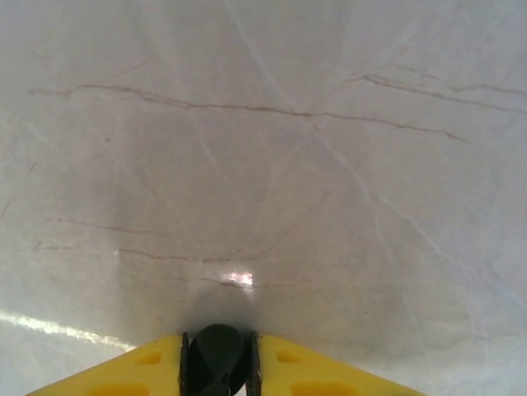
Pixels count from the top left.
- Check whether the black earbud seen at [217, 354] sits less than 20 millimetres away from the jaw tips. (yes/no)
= yes
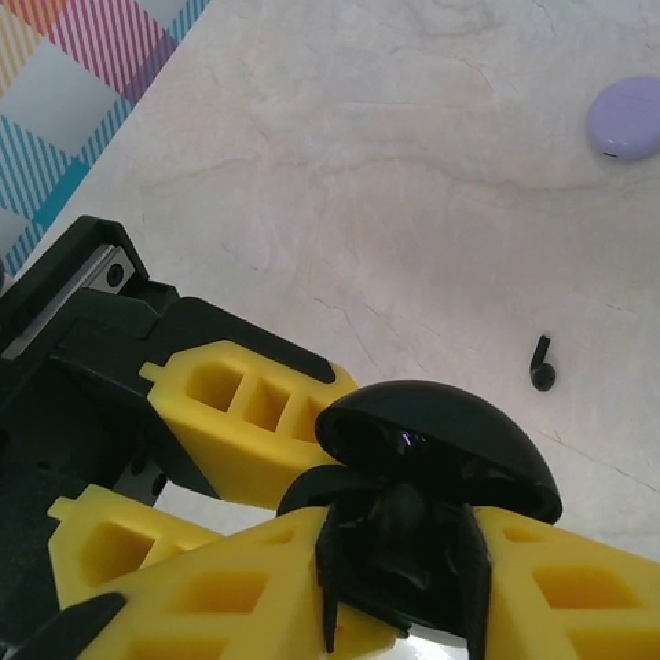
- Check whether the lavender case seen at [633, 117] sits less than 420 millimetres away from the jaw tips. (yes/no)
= yes
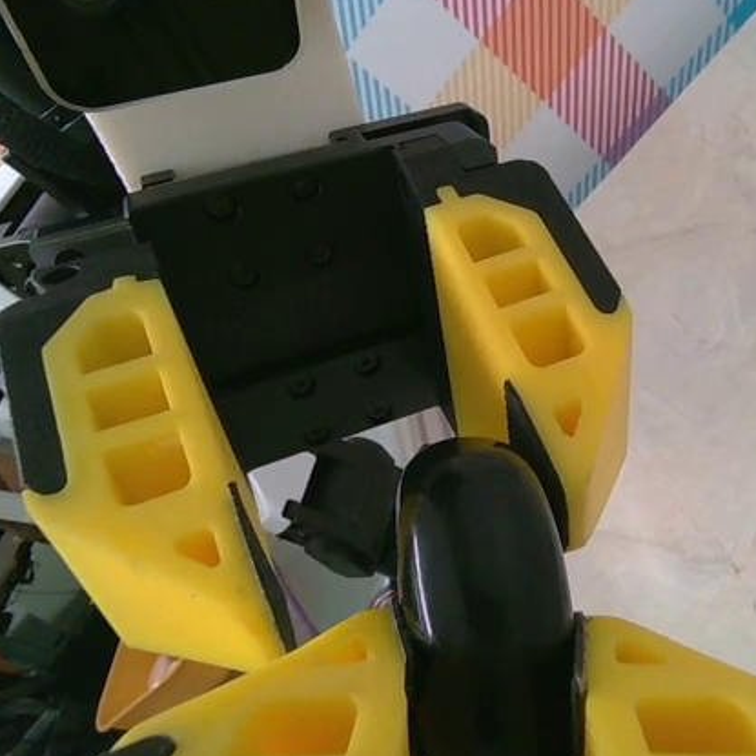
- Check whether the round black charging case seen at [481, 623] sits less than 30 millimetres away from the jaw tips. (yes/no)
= yes
